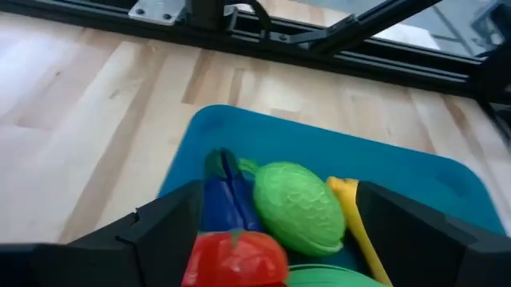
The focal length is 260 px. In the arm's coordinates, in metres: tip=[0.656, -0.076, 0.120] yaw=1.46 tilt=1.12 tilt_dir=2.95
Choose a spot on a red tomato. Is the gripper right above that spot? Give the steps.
Red tomato: pixel (235, 257)
Spot straight below the gripper: (263, 233)
Gap right in the picture ≈ -0.014 m
Gap up in the picture ≈ -0.016 m
Picture right, in the arm's axes = (cos(yaw), sin(yaw)) = (cos(1.46), sin(1.46)) = (0.111, 0.994)
Picture up, in the arm's axes = (-sin(yaw), cos(yaw)) = (-0.994, 0.111)
Move = gap right * picture right + gap up * picture up = -0.014 * (0.111, 0.994) + (-0.016) * (-0.994, 0.111) = (0.014, -0.016) m
Goal = tip + move = (0.656, -0.076) + (0.014, -0.016) = (0.670, -0.092) m
Distance to move = sqrt(0.014^2 + (-0.016)^2) = 0.021 m
Lined up (within 0.02 m)? 0.021 >= 0.02, so no
